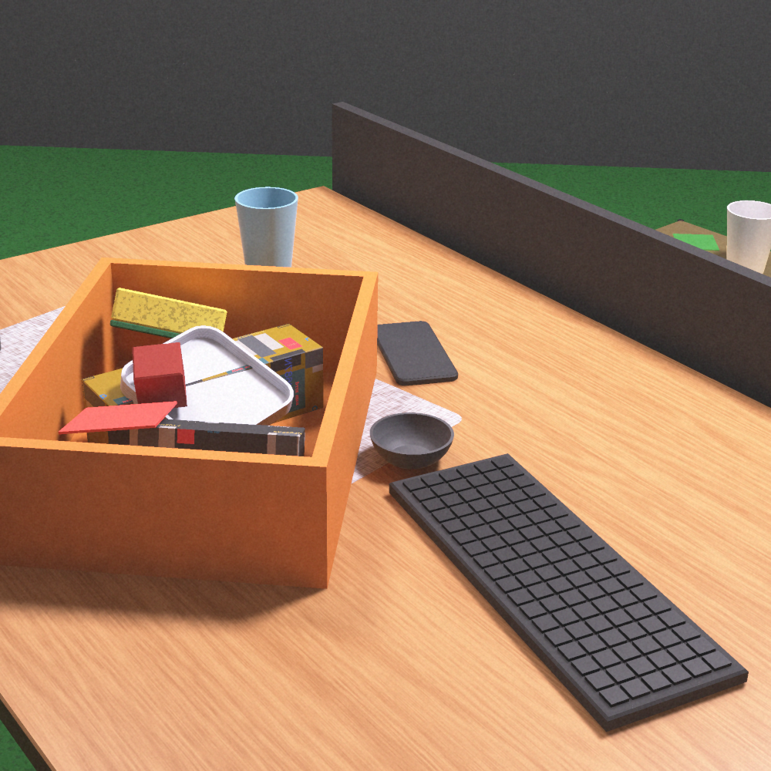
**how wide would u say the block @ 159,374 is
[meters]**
0.05 meters

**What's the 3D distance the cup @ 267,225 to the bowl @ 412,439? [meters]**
0.42 meters

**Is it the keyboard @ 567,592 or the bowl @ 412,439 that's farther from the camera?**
the bowl

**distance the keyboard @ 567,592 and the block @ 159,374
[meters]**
0.42 meters

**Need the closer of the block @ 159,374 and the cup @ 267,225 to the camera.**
the block

